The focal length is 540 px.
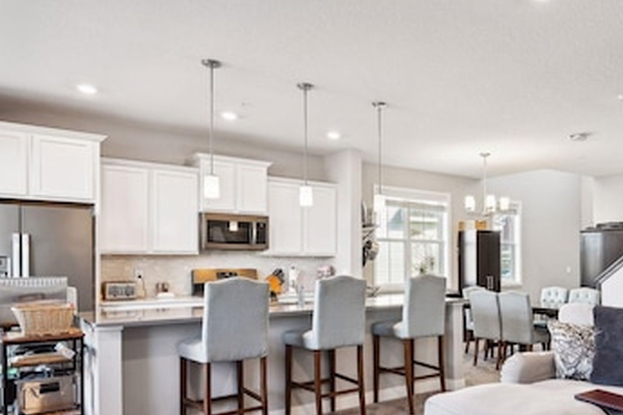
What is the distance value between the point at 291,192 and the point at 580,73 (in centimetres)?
366

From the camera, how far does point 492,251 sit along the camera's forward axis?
318 inches

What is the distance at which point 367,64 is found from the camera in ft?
12.9

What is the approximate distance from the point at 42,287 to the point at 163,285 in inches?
88.3

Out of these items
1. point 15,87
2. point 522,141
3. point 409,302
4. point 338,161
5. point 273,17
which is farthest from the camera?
point 338,161

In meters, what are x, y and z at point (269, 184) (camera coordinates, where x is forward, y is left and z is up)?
(6.46, 0.43, 0.24)

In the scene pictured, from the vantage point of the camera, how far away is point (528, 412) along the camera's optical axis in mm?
2307

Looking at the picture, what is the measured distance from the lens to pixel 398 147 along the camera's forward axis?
6.40 metres

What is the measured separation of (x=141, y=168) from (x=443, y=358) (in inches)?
136

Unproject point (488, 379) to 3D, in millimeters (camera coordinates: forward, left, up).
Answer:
(5112, -1805, -1763)

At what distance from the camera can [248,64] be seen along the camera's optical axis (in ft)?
13.4

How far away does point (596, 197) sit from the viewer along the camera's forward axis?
8186 millimetres

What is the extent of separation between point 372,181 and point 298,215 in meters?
1.31

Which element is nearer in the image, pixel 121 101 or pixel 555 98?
pixel 555 98

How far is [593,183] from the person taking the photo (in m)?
9.00

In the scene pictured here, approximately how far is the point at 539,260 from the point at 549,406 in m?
7.04

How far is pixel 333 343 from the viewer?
3.73 metres

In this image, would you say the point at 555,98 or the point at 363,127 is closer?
the point at 555,98

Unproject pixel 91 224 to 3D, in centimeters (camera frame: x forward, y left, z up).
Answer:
(526, 190, -19)

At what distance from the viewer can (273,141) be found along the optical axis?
21.3 ft

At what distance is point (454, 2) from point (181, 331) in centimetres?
269

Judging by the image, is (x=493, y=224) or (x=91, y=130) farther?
(x=493, y=224)

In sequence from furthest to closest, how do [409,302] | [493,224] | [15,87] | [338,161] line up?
[493,224]
[338,161]
[15,87]
[409,302]
